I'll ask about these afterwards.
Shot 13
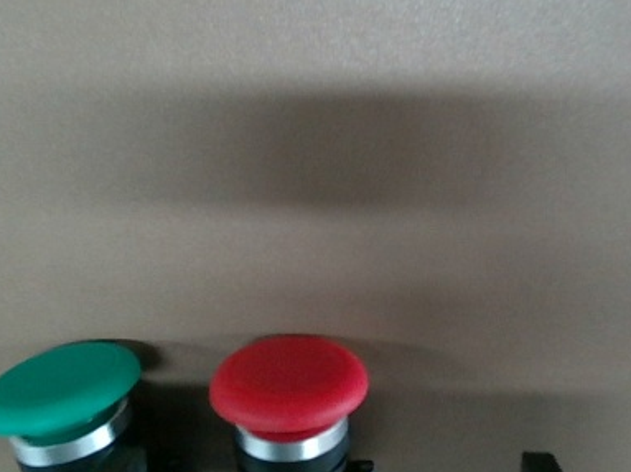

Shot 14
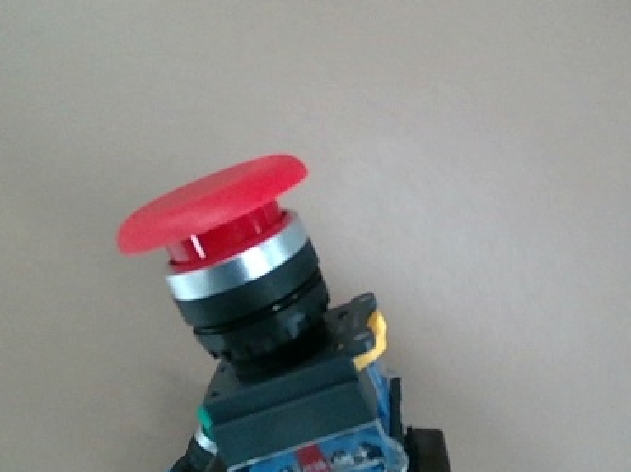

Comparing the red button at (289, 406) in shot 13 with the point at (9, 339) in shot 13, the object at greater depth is the point at (9, 339) in shot 13.
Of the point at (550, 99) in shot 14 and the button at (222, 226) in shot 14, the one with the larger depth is the point at (550, 99) in shot 14.
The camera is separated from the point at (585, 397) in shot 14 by 0.36 m.
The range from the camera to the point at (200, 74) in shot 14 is 0.38 m.
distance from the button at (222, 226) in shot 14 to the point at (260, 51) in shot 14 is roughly 0.28 m
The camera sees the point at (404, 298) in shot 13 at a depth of 0.17 m.
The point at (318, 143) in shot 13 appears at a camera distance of 0.16 m.
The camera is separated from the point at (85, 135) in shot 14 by 0.39 m.
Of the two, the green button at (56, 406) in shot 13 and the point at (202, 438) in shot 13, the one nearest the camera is the green button at (56, 406) in shot 13.
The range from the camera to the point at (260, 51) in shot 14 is 0.38 m.
